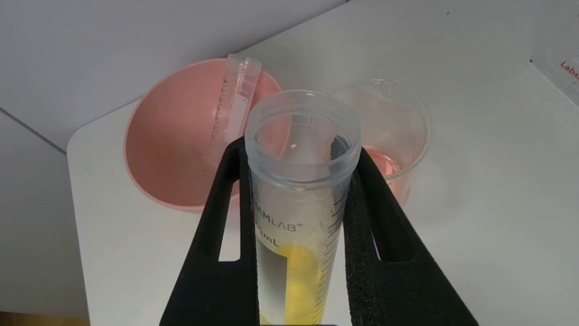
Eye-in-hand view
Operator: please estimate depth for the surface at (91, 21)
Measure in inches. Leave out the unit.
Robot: 12.9
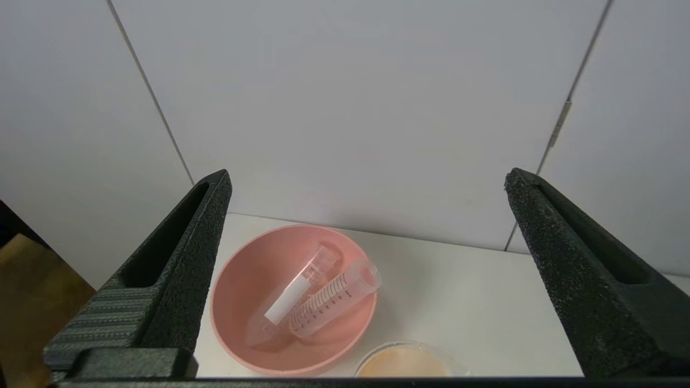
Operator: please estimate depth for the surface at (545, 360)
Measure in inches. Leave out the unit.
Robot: 12.8
